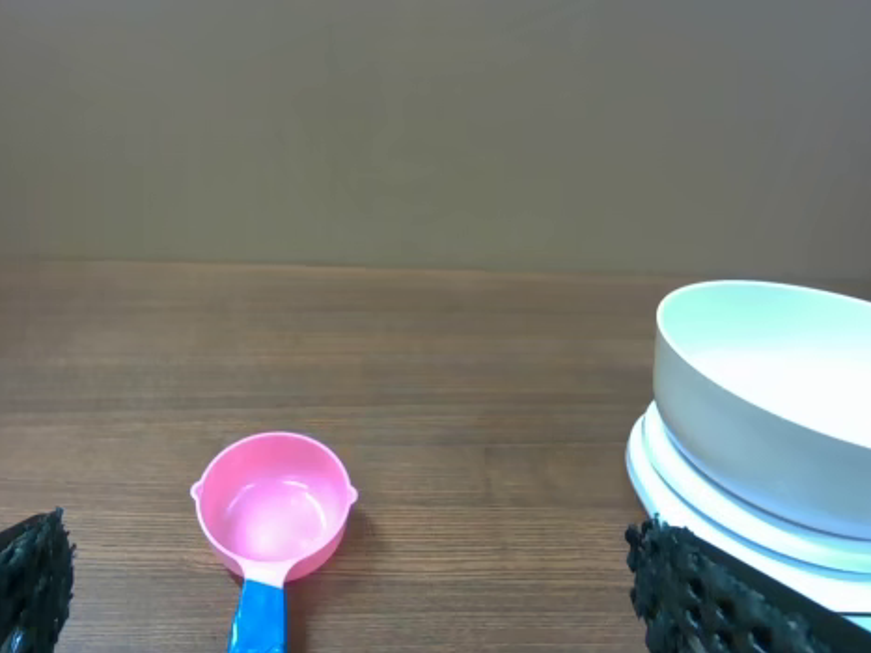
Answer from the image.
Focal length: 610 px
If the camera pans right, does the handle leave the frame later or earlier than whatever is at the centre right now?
earlier
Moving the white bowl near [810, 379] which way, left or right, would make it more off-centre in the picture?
right
